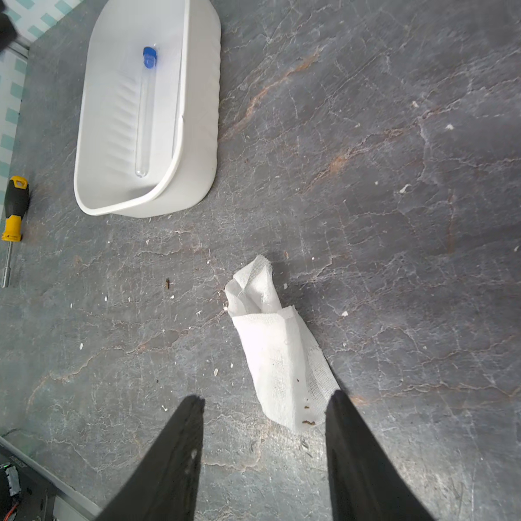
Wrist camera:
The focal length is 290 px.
Prompt: Compute the distance along the gripper's forward axis from the finger tips to the crumpled white gauze cloth at (274, 343).
(A) 0.05 meters
(B) 0.20 meters
(C) 0.10 meters
Response: C

Prompt: Would the tool's pointing direction hit within 0.04 meters of the crumpled white gauze cloth at (274, 343)?
(A) Yes
(B) No
Response: B

